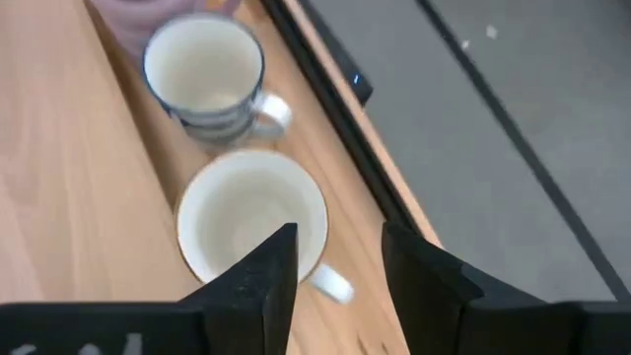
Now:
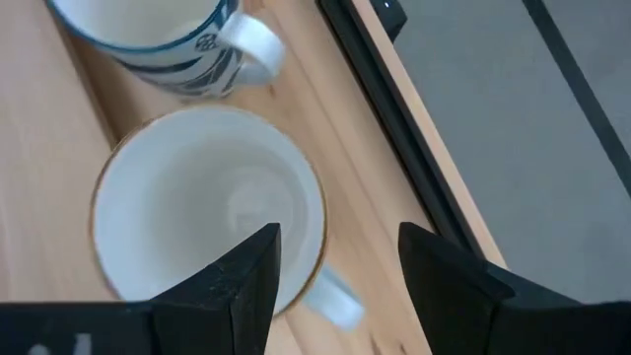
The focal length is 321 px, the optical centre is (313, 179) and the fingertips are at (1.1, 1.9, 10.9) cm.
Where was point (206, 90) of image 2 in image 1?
[233, 143]
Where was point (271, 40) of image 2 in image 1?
[286, 109]
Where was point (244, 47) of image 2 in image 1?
[268, 114]
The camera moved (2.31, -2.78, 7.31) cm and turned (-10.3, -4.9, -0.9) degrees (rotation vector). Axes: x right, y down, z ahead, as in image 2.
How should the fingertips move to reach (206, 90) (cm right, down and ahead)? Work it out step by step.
In image 1: (233, 143)
Lens distortion: small
Corrected for the turn = (233, 143) rotated by (10.3, 4.9, 0.9) degrees = (260, 83)
Shift in x = 260 - 206 = 54 px
Pixels from centre = 260 - 313 = -53 px
Depth = (focal length * move right - pixels from centre * move ahead) / shift = (321 * 2.31 - (-53) * 7.31) / 54 = (741.51 - (-387.43)) / 54 = 1128.94 / 54 = 20.9 cm
Right of the camera = (x - centre x) * depth / focal length = (206 - 313) * 20.9 / 321 = -7.0 cm
Down from the camera = (y - centre y) * depth / focal length = (90 - 179) * 20.9 / 321 = -5.8 cm
From the fingertips = (right, down, depth) - fingertips = (-7.0, -5.8, 20.9) - (1.1, 1.9, 10.9) = (-8.1, -7.7, 10.0) cm
Would closing now pinch that exact spot? no
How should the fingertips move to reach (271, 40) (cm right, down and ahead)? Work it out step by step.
In image 1: (286, 109)
Lens distortion: small
Corrected for the turn = (286, 109) rotated by (10.3, 4.9, 0.9) degrees = (314, 45)
Shift in x = 314 - 271 = 43 px
Pixels from centre = 314 - 313 = 1 px
Depth = (focal length * move right - pixels from centre * move ahead) / shift = (321 * 2.31 - 1 * 7.31) / 43 = (741.51 - 7.31) / 43 = 734.2 / 43 = 17.1 cm
Right of the camera = (x - centre x) * depth / focal length = (271 - 313) * 17.1 / 321 = -2.2 cm
Down from the camera = (y - centre y) * depth / focal length = (40 - 179) * 17.1 / 321 = -7.4 cm
From the fingertips = (right, down, depth) - fingertips = (-2.2, -7.4, 17.1) - (1.1, 1.9, 10.9) = (-3.3, -9.3, 6.2) cm
Would closing now pinch that exact spot? no
